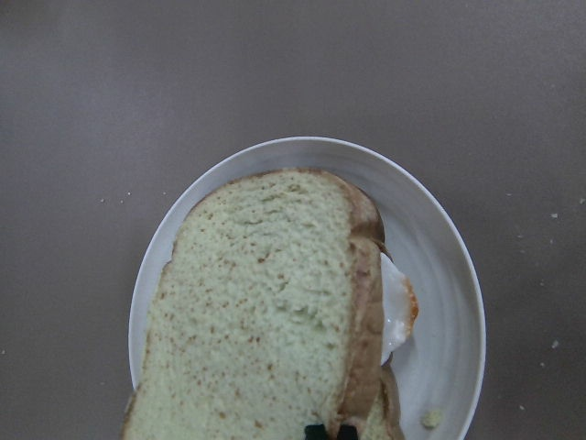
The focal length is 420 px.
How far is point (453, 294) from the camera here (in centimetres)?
20.6

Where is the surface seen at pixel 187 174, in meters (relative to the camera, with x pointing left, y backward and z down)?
(0.077, -0.307, -0.032)

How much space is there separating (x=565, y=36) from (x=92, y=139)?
346mm

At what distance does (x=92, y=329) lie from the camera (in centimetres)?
31.5

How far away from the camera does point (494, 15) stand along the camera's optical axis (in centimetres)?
23.4

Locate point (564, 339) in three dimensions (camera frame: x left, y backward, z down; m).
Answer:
(-0.121, -0.189, 0.054)

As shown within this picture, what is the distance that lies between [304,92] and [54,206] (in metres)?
0.242

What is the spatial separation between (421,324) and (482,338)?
2.9cm

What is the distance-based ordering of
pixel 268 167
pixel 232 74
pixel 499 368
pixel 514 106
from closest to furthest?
1. pixel 499 368
2. pixel 514 106
3. pixel 268 167
4. pixel 232 74

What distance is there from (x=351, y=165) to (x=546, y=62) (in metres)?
0.112

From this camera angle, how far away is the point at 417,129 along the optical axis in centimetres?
23.9

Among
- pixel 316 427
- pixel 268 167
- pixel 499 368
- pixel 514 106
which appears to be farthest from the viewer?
pixel 268 167

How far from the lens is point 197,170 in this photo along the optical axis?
303 millimetres

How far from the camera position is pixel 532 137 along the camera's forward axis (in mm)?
212

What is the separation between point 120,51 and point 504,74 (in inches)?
12.25

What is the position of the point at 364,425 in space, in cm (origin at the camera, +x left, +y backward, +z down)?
(-2.5, -14.8, 7.2)

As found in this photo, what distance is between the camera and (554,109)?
211mm

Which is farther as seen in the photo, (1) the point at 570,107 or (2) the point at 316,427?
(1) the point at 570,107

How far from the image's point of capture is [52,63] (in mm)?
416

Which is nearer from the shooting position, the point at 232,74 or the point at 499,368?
the point at 499,368

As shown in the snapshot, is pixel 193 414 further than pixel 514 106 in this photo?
No

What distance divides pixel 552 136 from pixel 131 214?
279 millimetres

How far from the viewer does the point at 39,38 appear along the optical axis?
0.436 metres
